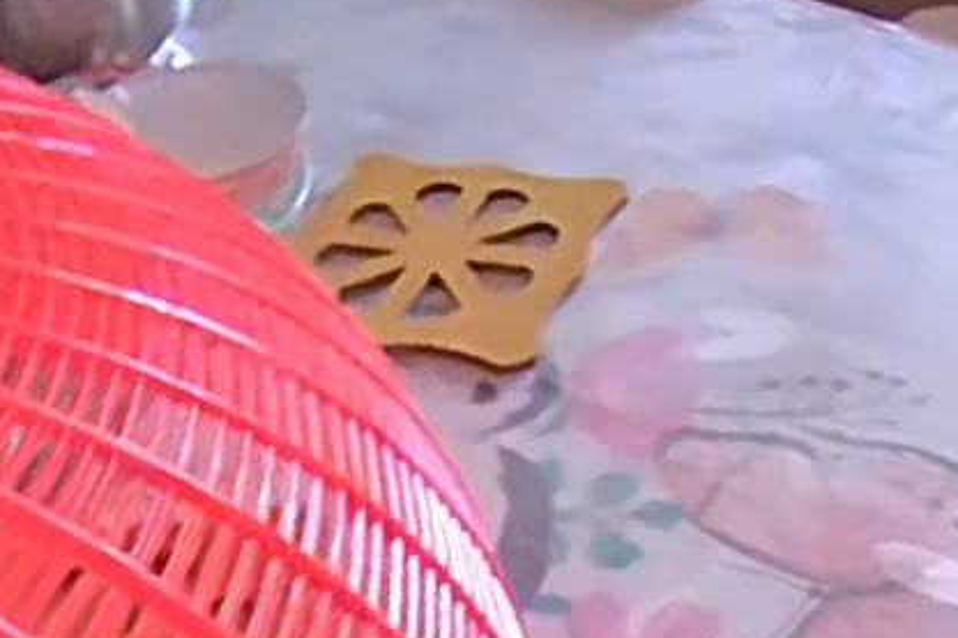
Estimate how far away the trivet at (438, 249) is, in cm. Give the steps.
Endpoints: (291, 238), (584, 274)
True size ≈ 13.1 cm
Size in pixels = sqrt((584 - 291)^2 + (274 - 238)^2) = 295 px
Focal length ≈ 1560 px
Distance = focal length * true size / size in pixels = 1560 * 13.1 / 295 = 69.3 cm
